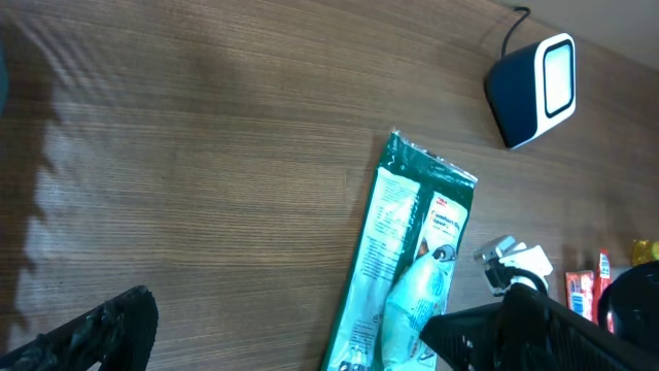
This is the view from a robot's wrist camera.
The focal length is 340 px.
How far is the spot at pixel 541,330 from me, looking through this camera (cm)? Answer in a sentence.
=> I'd say 7.3 cm.
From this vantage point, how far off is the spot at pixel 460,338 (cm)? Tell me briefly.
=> Depth: 29.3 cm.
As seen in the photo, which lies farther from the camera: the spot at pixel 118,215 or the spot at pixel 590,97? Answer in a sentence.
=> That would be the spot at pixel 590,97.
